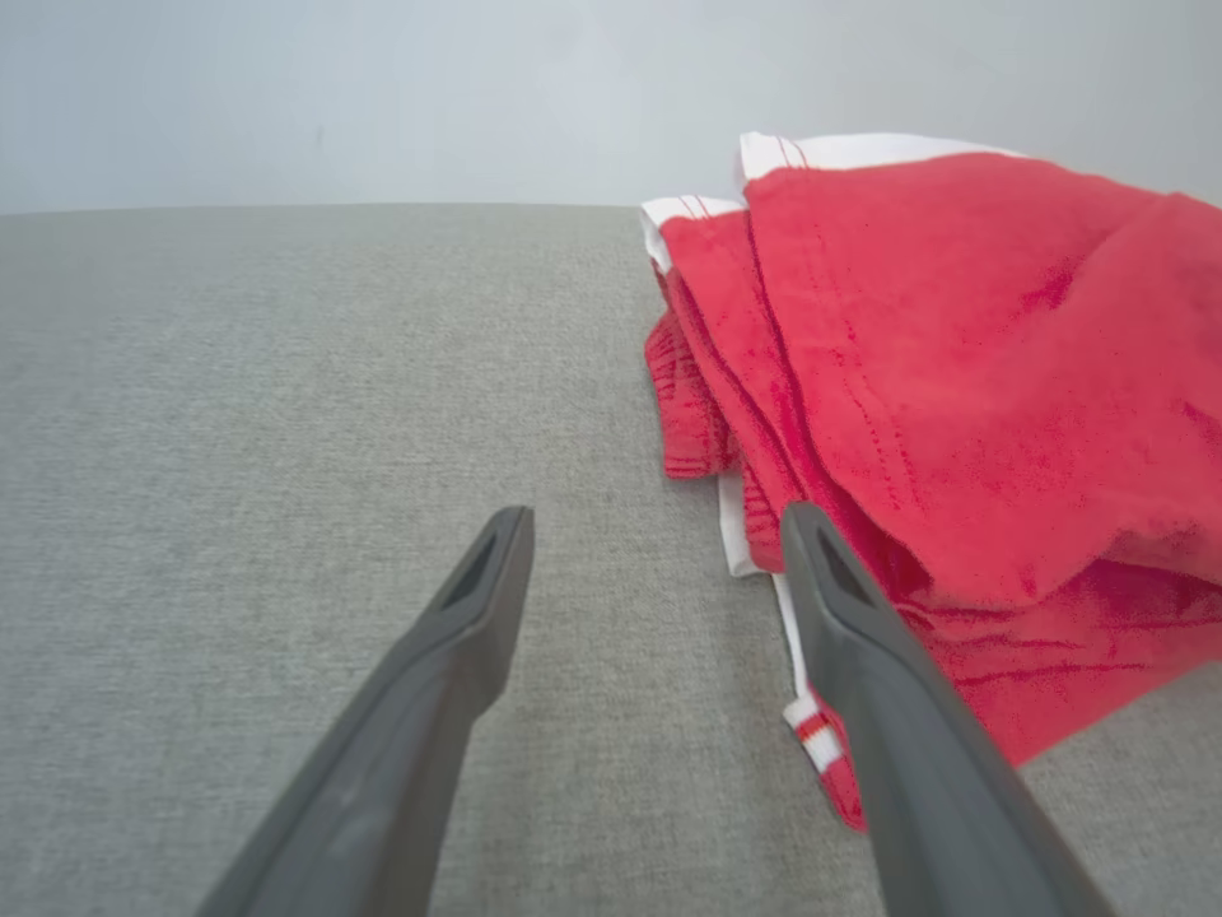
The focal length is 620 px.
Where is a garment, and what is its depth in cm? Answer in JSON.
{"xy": [1008, 383], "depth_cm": 14.1}
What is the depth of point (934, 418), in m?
0.14
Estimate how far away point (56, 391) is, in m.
0.20
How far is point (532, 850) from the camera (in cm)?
12.3
